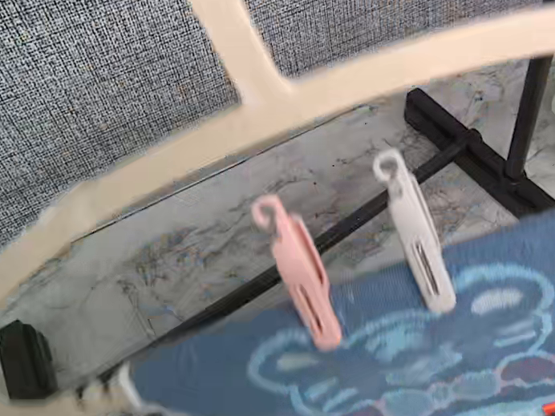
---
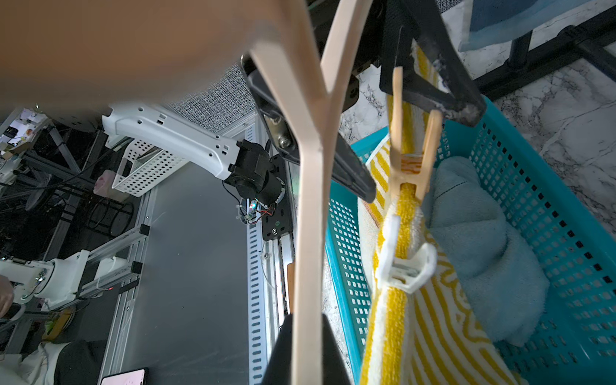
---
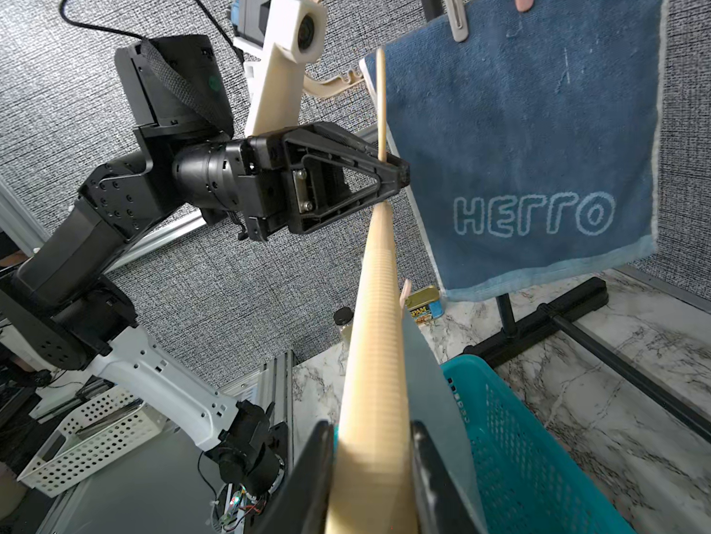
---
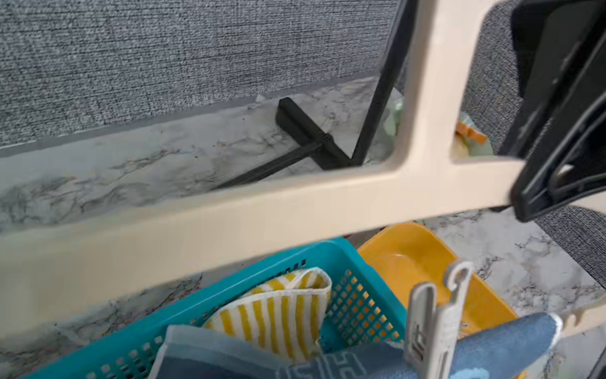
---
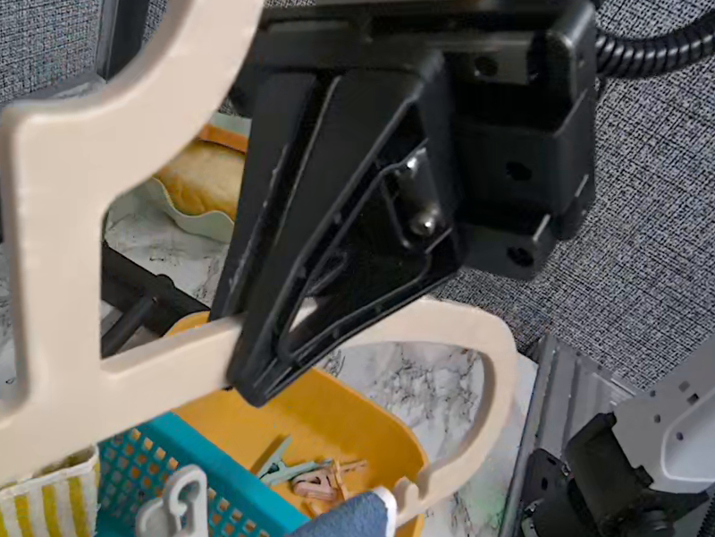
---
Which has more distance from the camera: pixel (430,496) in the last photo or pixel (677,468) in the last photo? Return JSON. {"estimate": "pixel (677,468) in the last photo"}
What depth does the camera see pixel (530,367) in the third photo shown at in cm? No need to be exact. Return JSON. {"estimate_cm": 54}
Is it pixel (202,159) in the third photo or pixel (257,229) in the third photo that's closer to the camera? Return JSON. {"estimate": "pixel (257,229) in the third photo"}
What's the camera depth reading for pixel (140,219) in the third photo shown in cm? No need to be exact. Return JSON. {"estimate_cm": 30}
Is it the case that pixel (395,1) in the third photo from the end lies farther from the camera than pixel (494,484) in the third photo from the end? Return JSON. {"estimate": true}
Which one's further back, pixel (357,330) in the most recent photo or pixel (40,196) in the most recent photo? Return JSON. {"estimate": "pixel (357,330) in the most recent photo"}
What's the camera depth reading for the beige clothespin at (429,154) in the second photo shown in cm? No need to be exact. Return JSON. {"estimate_cm": 15}
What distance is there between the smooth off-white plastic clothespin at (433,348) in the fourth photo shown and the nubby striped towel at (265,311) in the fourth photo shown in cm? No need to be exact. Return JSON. {"estimate_cm": 23}
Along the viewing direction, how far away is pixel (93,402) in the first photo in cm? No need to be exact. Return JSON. {"estimate_cm": 28}
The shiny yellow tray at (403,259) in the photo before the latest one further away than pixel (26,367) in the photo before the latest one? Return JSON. {"estimate": true}
